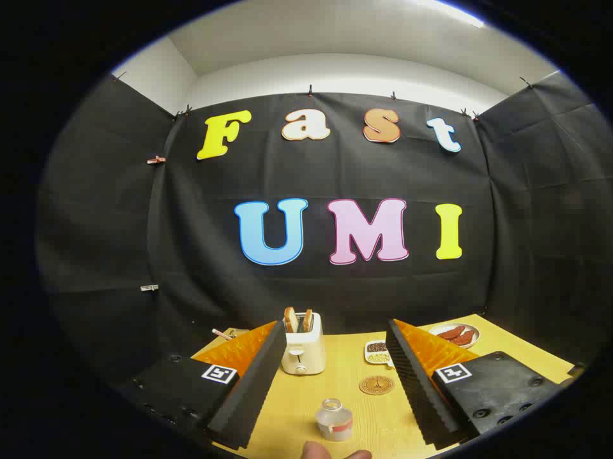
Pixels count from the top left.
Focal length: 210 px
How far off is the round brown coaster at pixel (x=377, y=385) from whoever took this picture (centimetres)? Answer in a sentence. The round brown coaster at pixel (x=377, y=385) lies at roughly 35.8 centimetres from the camera.
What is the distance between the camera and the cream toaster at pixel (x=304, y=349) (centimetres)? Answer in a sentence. Along the camera's viewing axis, the cream toaster at pixel (x=304, y=349) is 44.3 centimetres out.
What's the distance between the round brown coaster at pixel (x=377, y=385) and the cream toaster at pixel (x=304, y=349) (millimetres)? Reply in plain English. Straight-line distance, the round brown coaster at pixel (x=377, y=385) to the cream toaster at pixel (x=304, y=349): 219 millimetres.
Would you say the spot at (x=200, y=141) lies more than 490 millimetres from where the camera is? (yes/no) yes
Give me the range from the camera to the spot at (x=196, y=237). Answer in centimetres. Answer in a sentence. Along the camera's viewing axis, the spot at (x=196, y=237) is 88.2 centimetres out.
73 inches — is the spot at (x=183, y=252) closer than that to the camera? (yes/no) yes
